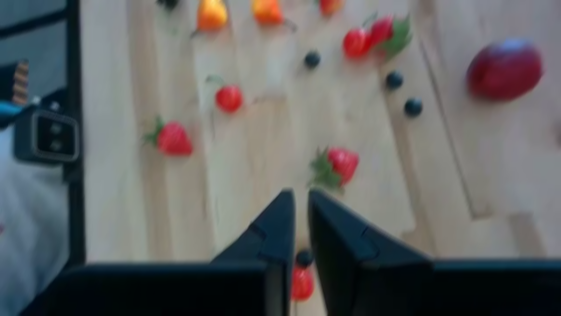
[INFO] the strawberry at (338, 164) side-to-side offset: right by 37 millimetres
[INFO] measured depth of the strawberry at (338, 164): 231 millimetres
